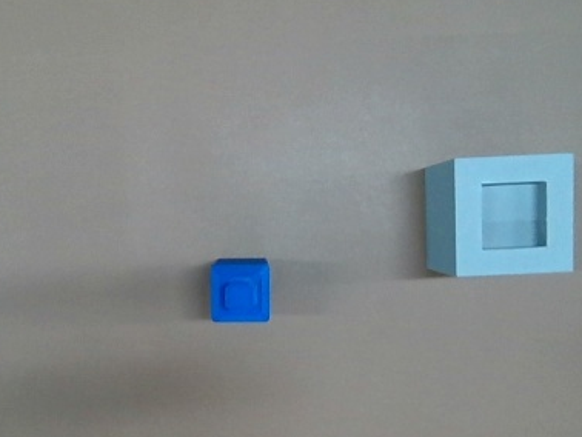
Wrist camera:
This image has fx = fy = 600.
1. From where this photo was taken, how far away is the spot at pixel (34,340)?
I'd estimate 51.7 cm.
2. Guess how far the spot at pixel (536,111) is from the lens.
Its depth is about 54.6 cm.
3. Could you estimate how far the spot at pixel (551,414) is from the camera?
It's roughly 54.5 cm from the lens.
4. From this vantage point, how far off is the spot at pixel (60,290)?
I'd estimate 51.9 cm.
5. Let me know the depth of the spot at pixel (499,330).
About 54.3 cm from the camera.
